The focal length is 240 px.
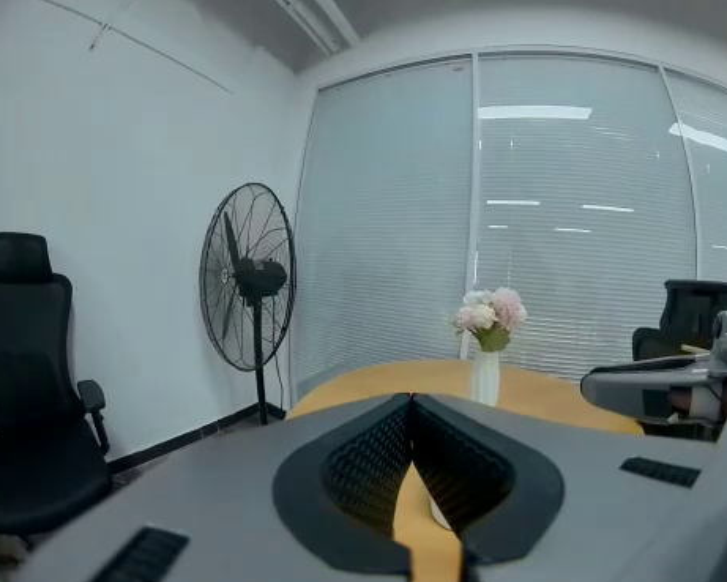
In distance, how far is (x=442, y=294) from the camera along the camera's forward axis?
1.080 meters

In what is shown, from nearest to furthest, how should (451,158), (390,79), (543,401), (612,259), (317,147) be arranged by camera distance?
(543,401) < (612,259) < (451,158) < (390,79) < (317,147)

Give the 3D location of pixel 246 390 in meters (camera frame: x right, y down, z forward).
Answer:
(-0.860, 0.714, 1.661)

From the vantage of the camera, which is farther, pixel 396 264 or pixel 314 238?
pixel 314 238

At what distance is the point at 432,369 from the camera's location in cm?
88.3

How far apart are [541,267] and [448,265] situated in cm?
42.6

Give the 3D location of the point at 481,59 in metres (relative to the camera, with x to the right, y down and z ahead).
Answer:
(0.585, -1.302, 0.872)

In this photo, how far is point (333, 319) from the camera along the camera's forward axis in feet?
4.645

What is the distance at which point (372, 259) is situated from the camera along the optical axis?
126.2 cm

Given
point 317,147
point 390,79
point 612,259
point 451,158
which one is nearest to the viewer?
point 612,259

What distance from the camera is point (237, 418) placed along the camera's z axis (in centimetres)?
157.5

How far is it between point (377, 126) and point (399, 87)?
0.967 ft

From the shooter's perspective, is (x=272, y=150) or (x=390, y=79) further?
(x=272, y=150)

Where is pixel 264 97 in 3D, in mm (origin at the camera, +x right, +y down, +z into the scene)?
(-766, -1329, 1381)

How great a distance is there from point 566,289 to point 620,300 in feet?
0.860

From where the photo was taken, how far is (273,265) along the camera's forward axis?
1066mm

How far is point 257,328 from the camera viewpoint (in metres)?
1.119

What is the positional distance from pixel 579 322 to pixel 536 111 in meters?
1.042

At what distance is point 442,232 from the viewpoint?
41.87 inches

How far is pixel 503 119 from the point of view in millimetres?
861

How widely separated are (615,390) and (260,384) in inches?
52.06

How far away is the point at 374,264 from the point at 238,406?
140.0cm

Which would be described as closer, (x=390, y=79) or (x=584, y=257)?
(x=584, y=257)
